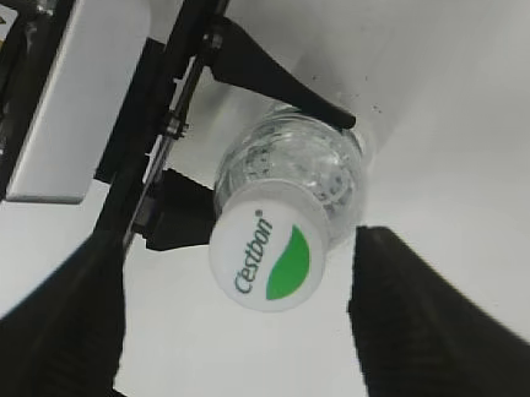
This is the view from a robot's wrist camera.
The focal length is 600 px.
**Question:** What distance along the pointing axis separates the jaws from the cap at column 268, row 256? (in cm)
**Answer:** Around 3.3cm

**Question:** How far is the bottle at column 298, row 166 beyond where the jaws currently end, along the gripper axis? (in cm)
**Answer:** Around 9.7cm

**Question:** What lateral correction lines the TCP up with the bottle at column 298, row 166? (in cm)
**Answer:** Right: 2.3cm

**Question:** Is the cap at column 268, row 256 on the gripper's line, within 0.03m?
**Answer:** Yep

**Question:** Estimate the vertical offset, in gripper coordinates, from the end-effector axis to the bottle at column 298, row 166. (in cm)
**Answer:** Down: 2.3cm

